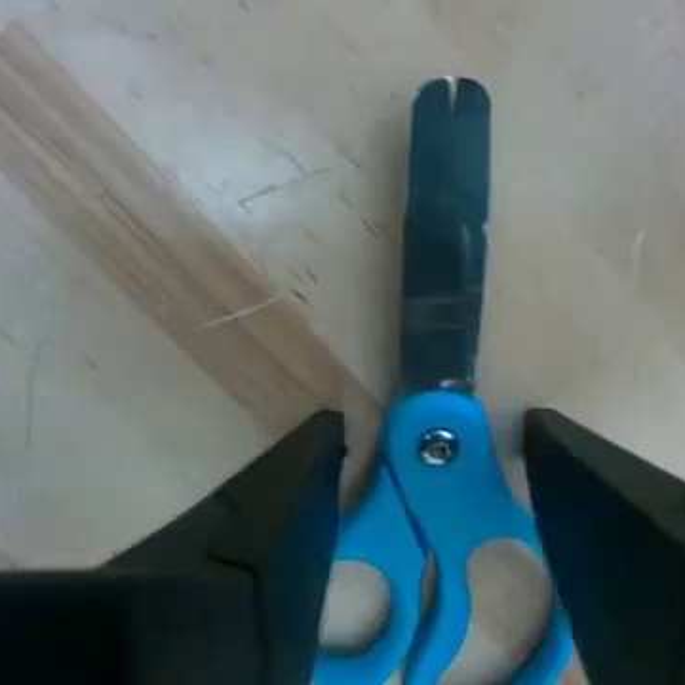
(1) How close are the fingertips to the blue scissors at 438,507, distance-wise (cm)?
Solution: roughly 1.7 cm
